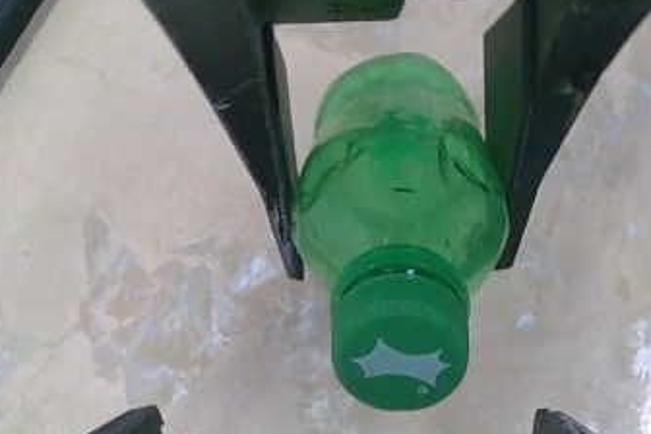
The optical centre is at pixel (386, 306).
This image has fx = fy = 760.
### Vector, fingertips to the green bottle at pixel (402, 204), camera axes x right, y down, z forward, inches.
(0.5, -2.0, 1.6)

